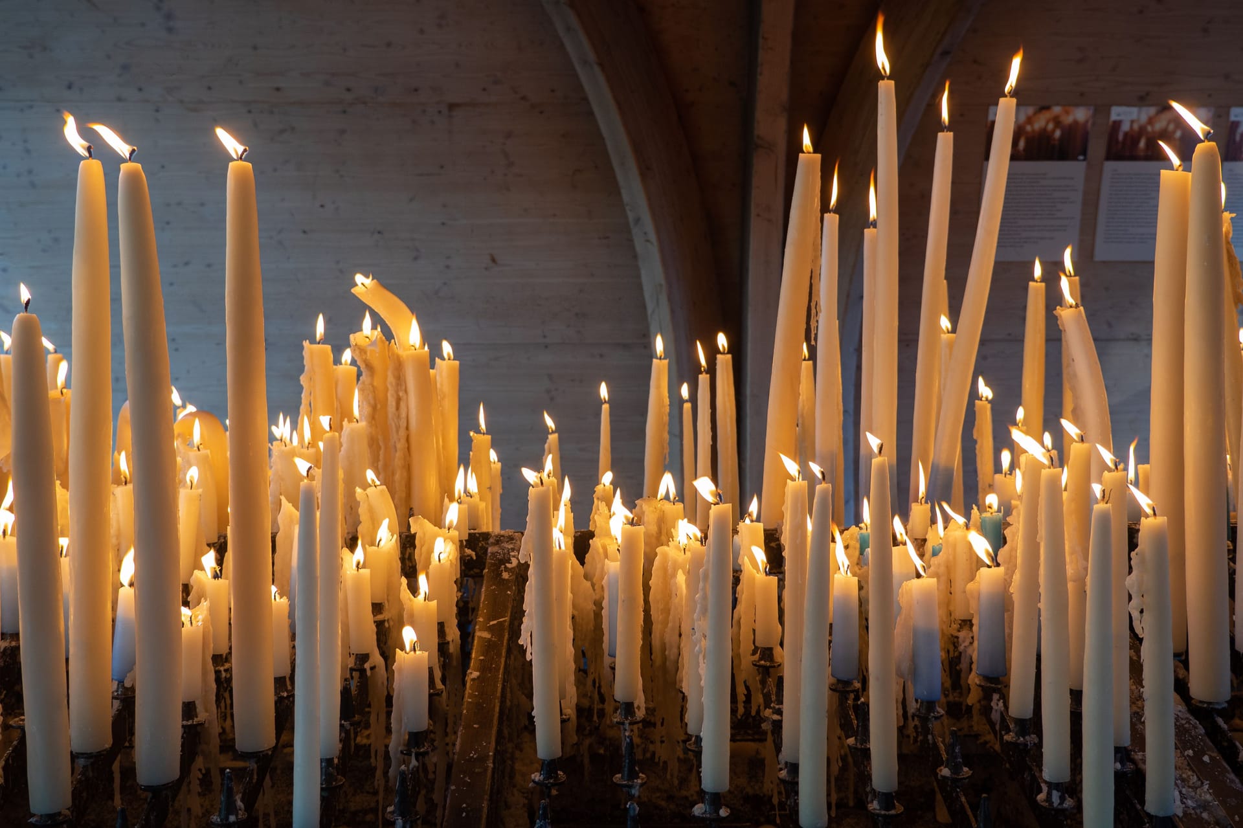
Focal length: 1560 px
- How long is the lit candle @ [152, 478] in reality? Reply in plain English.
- About 370 millimetres, I think.
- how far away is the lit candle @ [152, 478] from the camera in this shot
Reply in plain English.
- Roughly 906 millimetres from the viewpoint.
